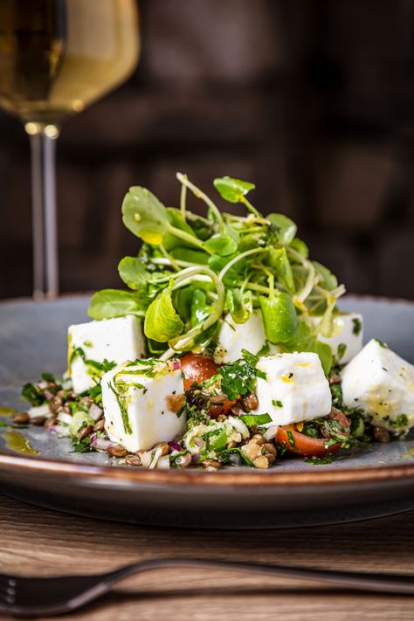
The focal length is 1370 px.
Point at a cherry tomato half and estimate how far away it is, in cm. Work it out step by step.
Position in the image: (201, 374)
Endpoints: (188, 354), (224, 413)
Apparent span = √((224 - 188)² + (413 - 354)²) = 69 px
Actual span ≈ 2.3 cm
Depth = focal length · actual span / apparent span = 1370 · 2.3 / 69 = 45.7 cm
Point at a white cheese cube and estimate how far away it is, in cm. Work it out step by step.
Position in the image: (143, 403)
Endpoints: (129, 450), (156, 360)
Apparent span = √((156 - 129)² + (450 - 360)²) = 94 px
Actual span ≈ 2.8 cm
Depth = focal length · actual span / apparent span = 1370 · 2.8 / 94 = 40.8 cm
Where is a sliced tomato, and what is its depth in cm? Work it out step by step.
Position in the image: (303, 443)
Endpoints: (276, 433), (336, 450)
Apparent span = √((336 - 276)² + (450 - 433)²) = 62 px
Actual span ≈ 1.9 cm
Depth = focal length · actual span / apparent span = 1370 · 1.9 / 62 = 42.0 cm
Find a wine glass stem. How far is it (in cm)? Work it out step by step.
Position in the image: (44, 209)
Endpoints: (41, 125), (46, 296)
Apparent span = √((46 - 41)² + (296 - 125)²) = 171 px
Actual span ≈ 8.1 cm
Depth = focal length · actual span / apparent span = 1370 · 8.1 / 171 = 64.9 cm
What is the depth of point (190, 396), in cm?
43.4
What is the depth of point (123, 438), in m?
0.414
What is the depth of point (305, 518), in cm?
36.9
